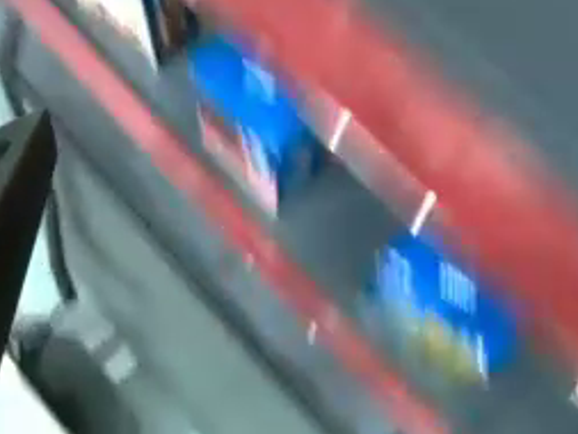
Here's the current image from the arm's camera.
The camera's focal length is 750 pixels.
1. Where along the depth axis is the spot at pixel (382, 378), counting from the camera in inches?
Around 23 inches
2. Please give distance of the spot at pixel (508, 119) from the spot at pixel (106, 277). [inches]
Around 40 inches
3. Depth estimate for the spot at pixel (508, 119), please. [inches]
Around 9 inches
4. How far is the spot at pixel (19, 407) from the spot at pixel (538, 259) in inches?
Around 36 inches
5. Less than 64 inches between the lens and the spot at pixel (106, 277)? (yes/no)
Yes
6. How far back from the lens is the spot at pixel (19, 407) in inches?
Around 39 inches
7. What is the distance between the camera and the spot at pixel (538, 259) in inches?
Around 9 inches
